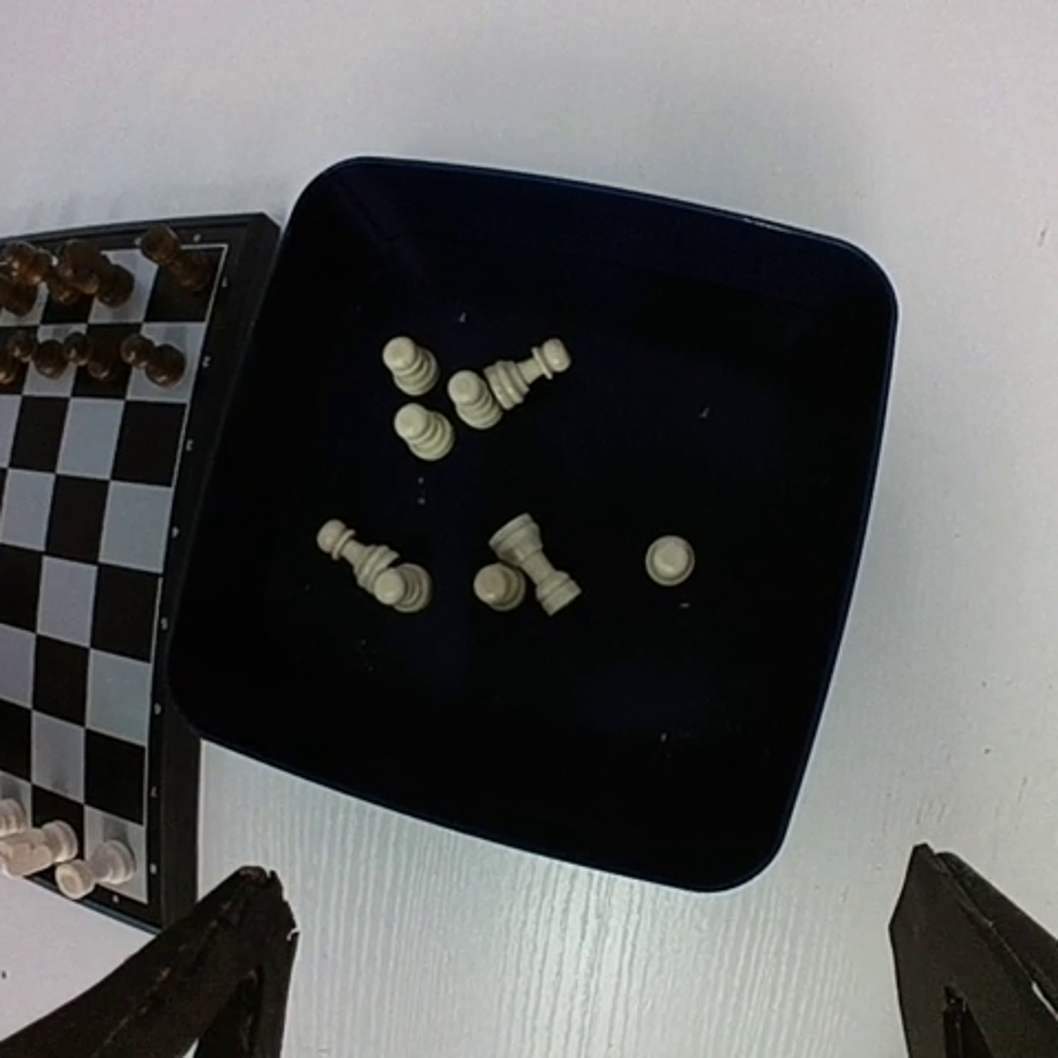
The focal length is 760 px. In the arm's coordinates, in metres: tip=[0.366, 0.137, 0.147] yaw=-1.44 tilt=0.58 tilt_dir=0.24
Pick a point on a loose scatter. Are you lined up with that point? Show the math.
Loose scatter: pixel (426, 433)
Going straight down, the gripper lands at: (626, 744)
Gap right in the image ≈ -0.061 m
Gap up in the image ≈ 0.100 m
Image right, in the arm's axes = (cos(yaw), sin(yaw)) = (cos(-1.44), sin(-1.44)) = (0.130, -0.991)
Image up, in the arm's axes = (-sin(yaw), cos(yaw)) = (0.991, 0.130)
Move = gap right × image right + gap up × image up = -0.061 × (0.130, -0.991) + 0.100 × (0.991, 0.130) = (0.091, 0.073) m
Goal = tip + move = (0.366, 0.137) + (0.091, 0.073) = (0.457, 0.210) m
Length of the move = √(0.091² + 0.073²) = 0.117 m
Lined up (within 0.02 m)? 0.117 ≥ 0.02, so no
